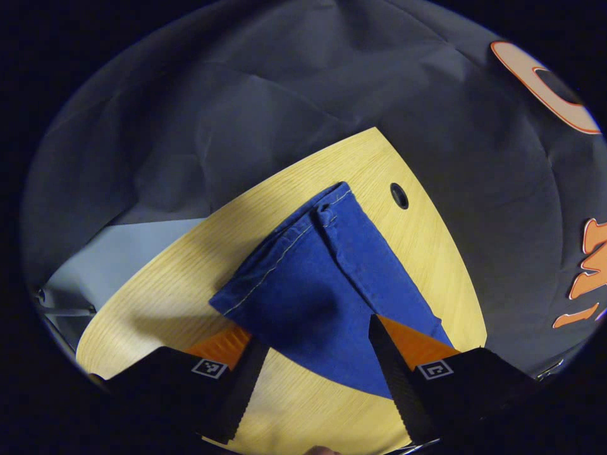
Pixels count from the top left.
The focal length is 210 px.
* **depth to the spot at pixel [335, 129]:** 44.0 cm.
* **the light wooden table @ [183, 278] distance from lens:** 13.0 cm.
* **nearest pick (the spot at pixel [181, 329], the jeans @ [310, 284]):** The spot at pixel [181, 329].
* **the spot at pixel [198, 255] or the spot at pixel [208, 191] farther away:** The spot at pixel [208, 191].
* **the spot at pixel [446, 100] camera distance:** 23.3 cm.
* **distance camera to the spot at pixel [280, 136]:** 48.1 cm.
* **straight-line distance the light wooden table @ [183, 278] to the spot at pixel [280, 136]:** 47.1 cm.
